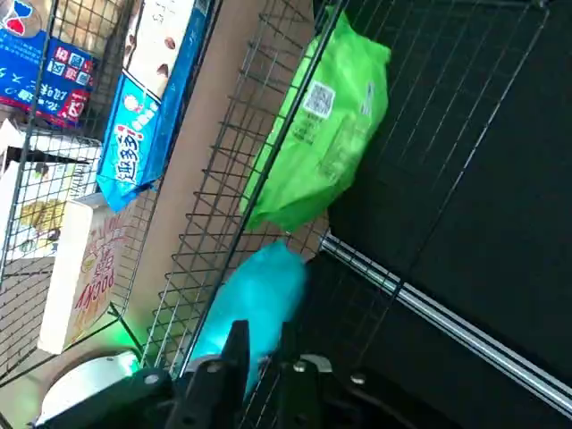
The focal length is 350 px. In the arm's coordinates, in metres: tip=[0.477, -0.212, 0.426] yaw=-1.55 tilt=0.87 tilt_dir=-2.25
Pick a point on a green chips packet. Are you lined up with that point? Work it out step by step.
Green chips packet: pixel (325, 133)
Where the gripper would land, going straight down: (96, 164)
Gap right in the image ≈ 0.077 m
Gap up in the image ≈ 0.062 m
Image right, in the arm's axes = (cos(yaw), sin(yaw)) = (cos(-1.55), sin(-1.55)) = (0.021, -1.000)
Image up, in the arm's axes = (-sin(yaw), cos(yaw)) = (1.000, 0.021)
Move = gap right * image right + gap up * image up = 0.077 * (0.021, -1.000) + 0.062 * (1.000, 0.021) = (0.064, -0.076) m
New position = tip + move = (0.477, -0.212) + (0.064, -0.076) = (0.541, -0.288) m
Length of the move = sqrt(0.064^2 + (-0.076)^2) = 0.099 m
Lined up (within 0.02 m)? 0.099 >= 0.02, so no
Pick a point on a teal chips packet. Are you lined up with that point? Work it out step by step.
Teal chips packet: pixel (254, 300)
Where the gripper would land, going straight down: (96, 164)
Gap right in the image ≈ 0.027 m
Gap up in the image ≈ -0.040 m
Image right, in the arm's axes = (cos(yaw), sin(yaw)) = (cos(-1.55), sin(-1.55)) = (0.021, -1.000)
Image up, in the arm's axes = (-sin(yaw), cos(yaw)) = (1.000, 0.021)
Move = gap right * image right + gap up * image up = 0.027 * (0.021, -1.000) + (-0.040) * (1.000, 0.021) = (-0.039, -0.028) m
New position = tip + move = (0.477, -0.212) + (-0.039, -0.028) = (0.438, -0.240) m
Length of the move = sqrt((-0.039)^2 + (-0.028)^2) = 0.048 m
Lined up (within 0.02 m)? 0.048 >= 0.02, so no
